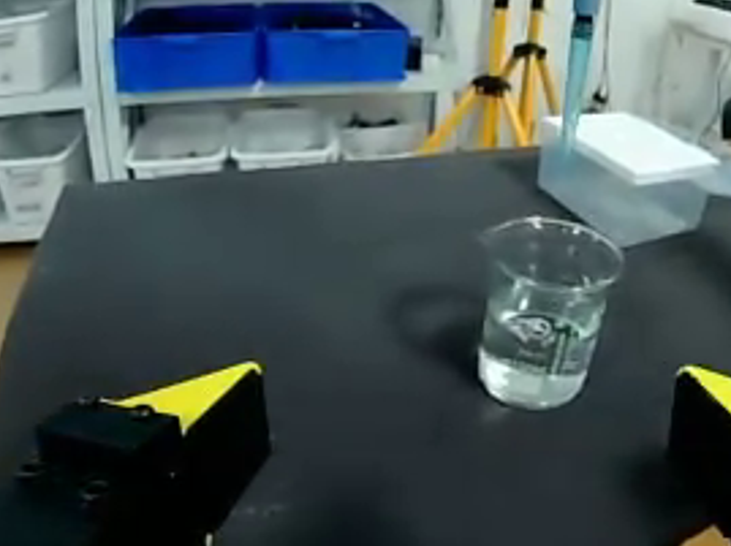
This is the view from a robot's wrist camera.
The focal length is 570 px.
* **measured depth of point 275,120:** 1.9 m
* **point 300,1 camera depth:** 1.9 m
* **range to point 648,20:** 2.3 m
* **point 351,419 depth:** 0.3 m
